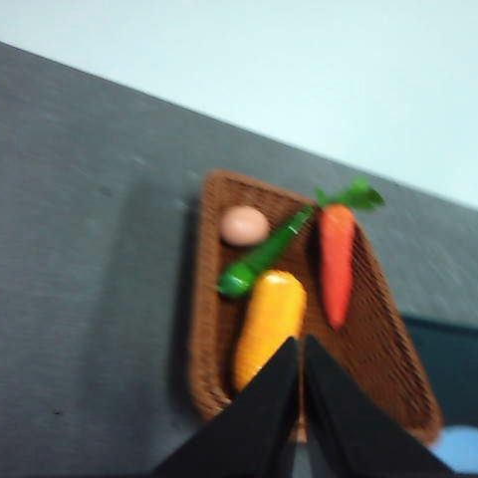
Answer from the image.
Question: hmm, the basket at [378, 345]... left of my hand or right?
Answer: Right, I think.

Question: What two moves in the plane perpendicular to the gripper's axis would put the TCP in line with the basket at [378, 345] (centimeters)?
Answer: Move the gripper 7.1 cm right and 16.7 cm down.

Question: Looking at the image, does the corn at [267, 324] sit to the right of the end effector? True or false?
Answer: False.

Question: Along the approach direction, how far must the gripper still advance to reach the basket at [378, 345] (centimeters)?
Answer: 25.3 cm along the approach axis.

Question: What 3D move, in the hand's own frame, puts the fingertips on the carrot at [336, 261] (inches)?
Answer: In the gripper's own frame, the offset from the fingertips to the carrot at [336, 261] is 1.4 in right, 4.7 in down and 13.3 in forward.

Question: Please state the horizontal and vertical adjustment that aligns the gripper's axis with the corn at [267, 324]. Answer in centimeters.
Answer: Aligning the claw with the corn at [267, 324] in the gripper's frame takes 2.8 cm left and 11.6 cm down.

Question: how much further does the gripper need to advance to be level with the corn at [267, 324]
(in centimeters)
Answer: 20.5 cm ahead.

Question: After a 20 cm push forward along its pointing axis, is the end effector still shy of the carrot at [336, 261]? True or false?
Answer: True.

